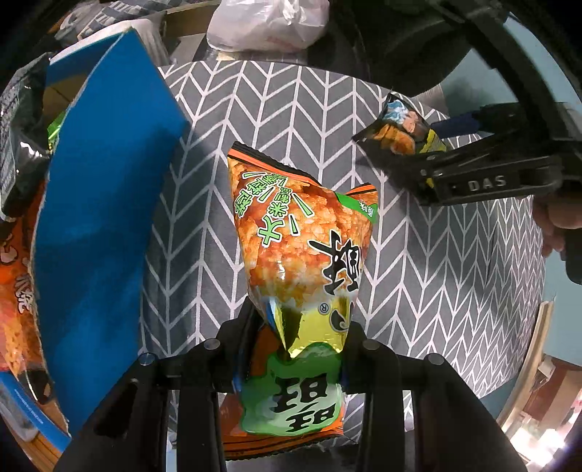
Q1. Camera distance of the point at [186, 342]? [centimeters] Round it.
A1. 16 cm

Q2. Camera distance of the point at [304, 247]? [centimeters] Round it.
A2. 8 cm

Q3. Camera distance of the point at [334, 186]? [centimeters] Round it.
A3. 18 cm

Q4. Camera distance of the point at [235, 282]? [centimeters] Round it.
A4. 17 cm

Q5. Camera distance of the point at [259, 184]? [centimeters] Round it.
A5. 9 cm

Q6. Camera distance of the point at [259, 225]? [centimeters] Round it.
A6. 8 cm

